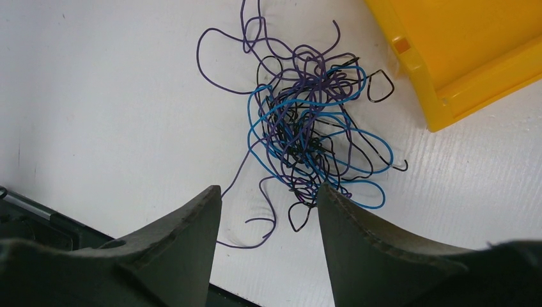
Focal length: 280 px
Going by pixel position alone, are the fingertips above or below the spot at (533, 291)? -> Above.
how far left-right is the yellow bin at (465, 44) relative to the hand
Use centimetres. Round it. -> Right: 15 cm.
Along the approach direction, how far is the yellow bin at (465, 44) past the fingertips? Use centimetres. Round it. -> 12 cm.
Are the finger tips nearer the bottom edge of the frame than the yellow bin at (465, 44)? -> Yes.
